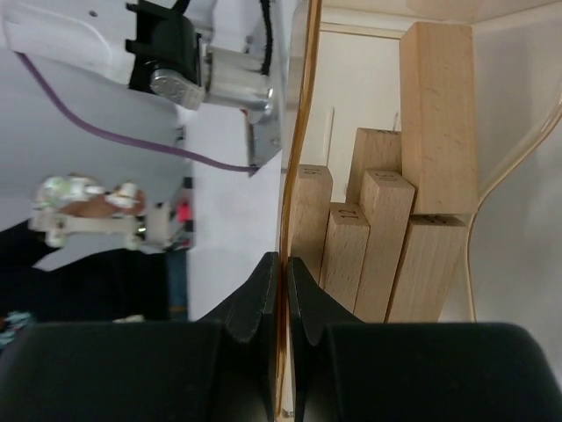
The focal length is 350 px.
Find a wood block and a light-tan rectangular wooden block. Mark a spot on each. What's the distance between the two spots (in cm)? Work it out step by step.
Wood block: pixel (437, 105), depth ≈ 13.0 cm
Light-tan rectangular wooden block: pixel (348, 224), depth ≈ 12.8 cm
Offset in the image plane ≈ 5.7 cm
Depth offset = 13.0 - 12.8 = 0.2 cm
Distance = √(offset in the image plane² + depth offset²) = √(5.7² + 0.2²) = 5.7 cm
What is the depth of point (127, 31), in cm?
33.0
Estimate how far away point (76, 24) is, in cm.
30.8
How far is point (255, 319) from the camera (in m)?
0.080
